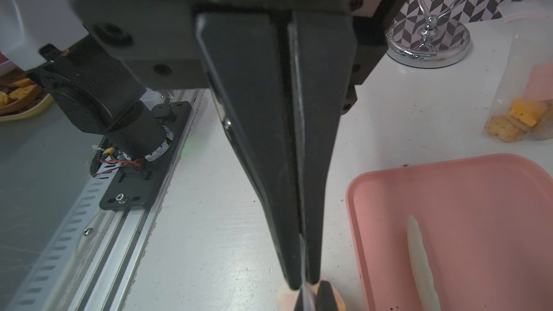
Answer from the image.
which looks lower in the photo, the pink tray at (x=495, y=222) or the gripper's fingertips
the gripper's fingertips
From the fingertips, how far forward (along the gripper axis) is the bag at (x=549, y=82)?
246 mm
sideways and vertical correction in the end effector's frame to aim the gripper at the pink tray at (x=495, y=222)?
right by 185 mm and down by 46 mm
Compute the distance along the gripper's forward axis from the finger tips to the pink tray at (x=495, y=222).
105 mm
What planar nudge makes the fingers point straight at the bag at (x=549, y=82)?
right by 327 mm and up by 61 mm
